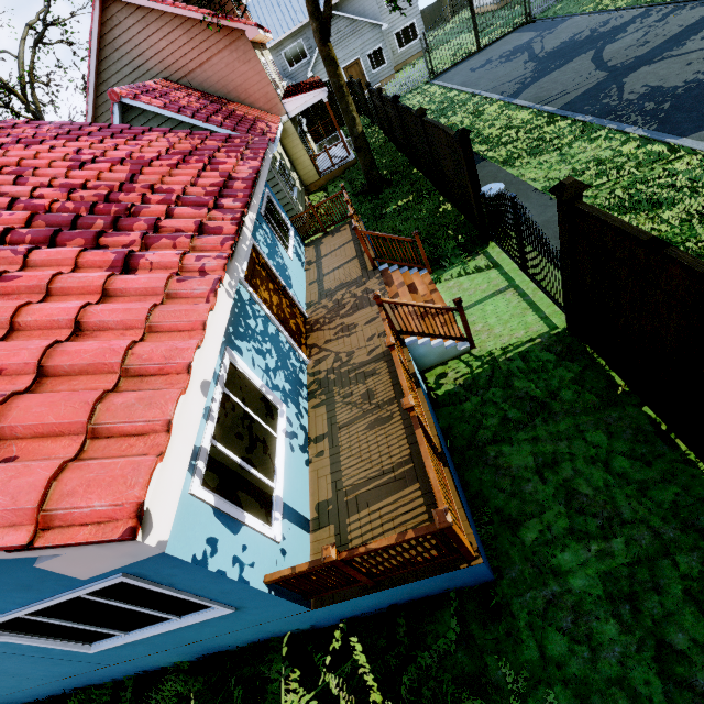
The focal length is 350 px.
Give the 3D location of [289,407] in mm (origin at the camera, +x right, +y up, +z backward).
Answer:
(-986, -882, -5586)

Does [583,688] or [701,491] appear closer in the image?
[583,688]

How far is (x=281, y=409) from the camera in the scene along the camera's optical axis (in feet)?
17.4

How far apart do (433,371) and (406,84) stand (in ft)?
94.7

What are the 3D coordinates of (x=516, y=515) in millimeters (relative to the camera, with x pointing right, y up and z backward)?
(2060, -2047, -4410)

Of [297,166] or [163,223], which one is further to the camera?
[297,166]

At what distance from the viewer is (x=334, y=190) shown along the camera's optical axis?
16328 mm

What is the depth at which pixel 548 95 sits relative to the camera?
13414mm

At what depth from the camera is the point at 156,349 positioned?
2742 millimetres

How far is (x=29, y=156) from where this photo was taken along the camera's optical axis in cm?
641

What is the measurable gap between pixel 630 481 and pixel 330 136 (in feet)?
82.4

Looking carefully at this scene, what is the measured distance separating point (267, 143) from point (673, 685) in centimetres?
1131

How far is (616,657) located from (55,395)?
17.1ft

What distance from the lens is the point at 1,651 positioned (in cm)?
375

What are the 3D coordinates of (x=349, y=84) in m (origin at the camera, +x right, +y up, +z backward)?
(-0.19, 18.05, -23.72)

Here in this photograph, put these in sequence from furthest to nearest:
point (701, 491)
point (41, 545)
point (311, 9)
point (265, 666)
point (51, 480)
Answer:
point (311, 9) → point (265, 666) → point (701, 491) → point (51, 480) → point (41, 545)

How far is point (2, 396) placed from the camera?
2.27m

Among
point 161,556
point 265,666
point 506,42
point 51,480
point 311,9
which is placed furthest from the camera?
point 506,42

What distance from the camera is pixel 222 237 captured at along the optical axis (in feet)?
14.4

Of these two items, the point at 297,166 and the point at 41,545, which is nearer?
the point at 41,545

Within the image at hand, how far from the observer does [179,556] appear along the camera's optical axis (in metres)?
2.74

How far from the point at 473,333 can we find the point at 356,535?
4.22 metres

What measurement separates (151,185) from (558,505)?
7451 millimetres
